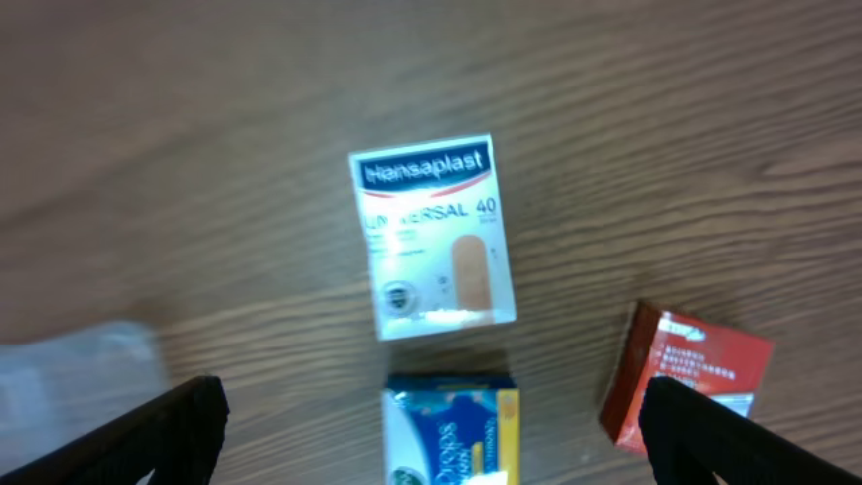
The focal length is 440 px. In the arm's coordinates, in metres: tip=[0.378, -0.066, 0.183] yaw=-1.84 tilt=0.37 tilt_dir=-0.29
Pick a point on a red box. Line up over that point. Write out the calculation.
Red box: at (710, 356)
Spot straight below the gripper: (426, 286)
Gap right in the picture ~ 0.166 m
Gap up in the picture ~ -0.040 m
Picture right, in the arm's axes = (cos(yaw), sin(yaw)) = (cos(-1.84), sin(-1.84)) = (-0.266, -0.964)
Picture up, in the arm's axes = (-sin(yaw), cos(yaw)) = (0.964, -0.266)
Move = gap right * picture right + gap up * picture up = 0.166 * (-0.266, -0.964) + (-0.040) * (0.964, -0.266) = (-0.083, -0.149) m
Target = tip + move = (0.378, -0.066) + (-0.083, -0.149) = (0.295, -0.215) m
Length of the move = sqrt((-0.083)**2 + (-0.149)**2) = 0.171 m
Lined up before the move (within 0.02 m)? 0.171 >= 0.02, so no
